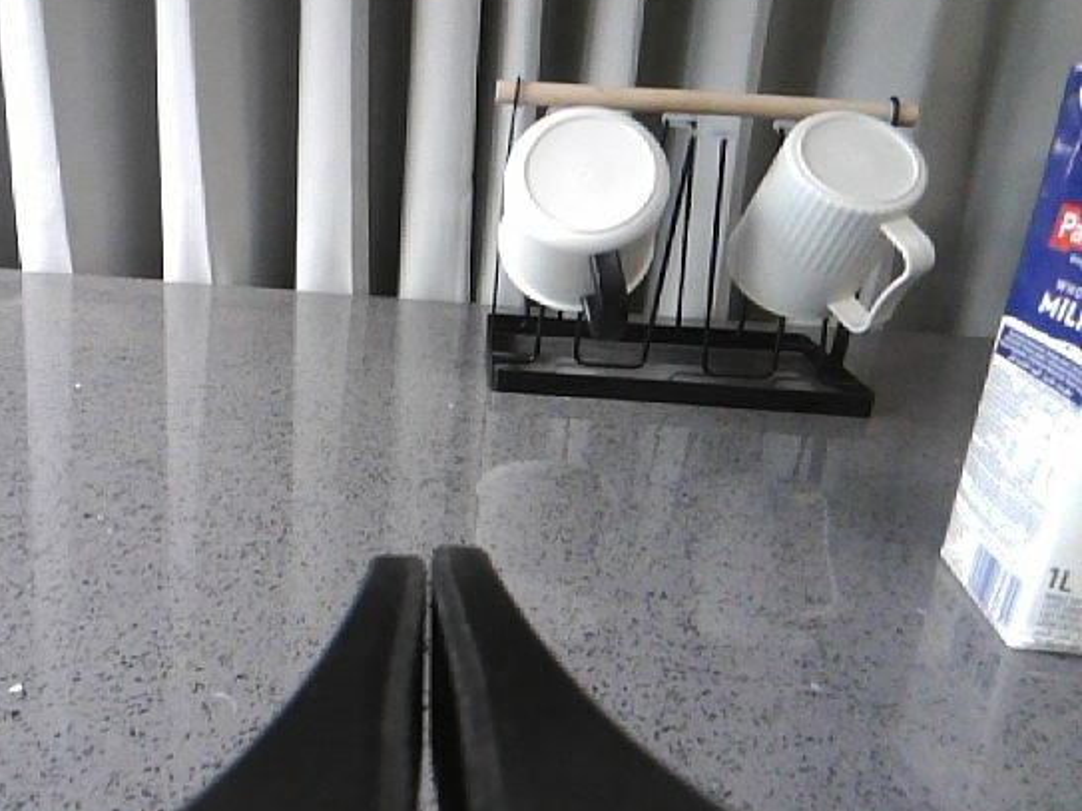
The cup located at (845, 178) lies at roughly 51.3 centimetres from the camera.
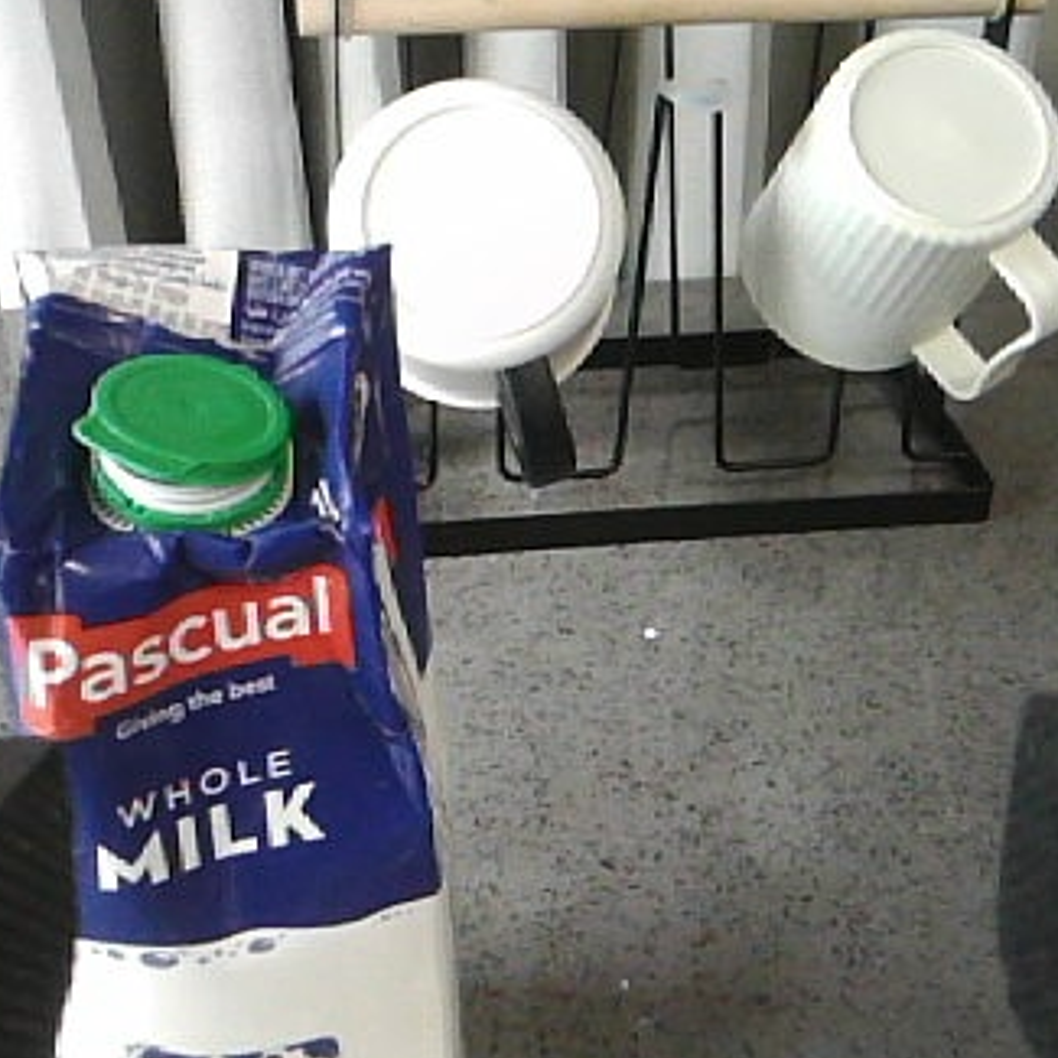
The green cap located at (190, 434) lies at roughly 24.4 centimetres from the camera.
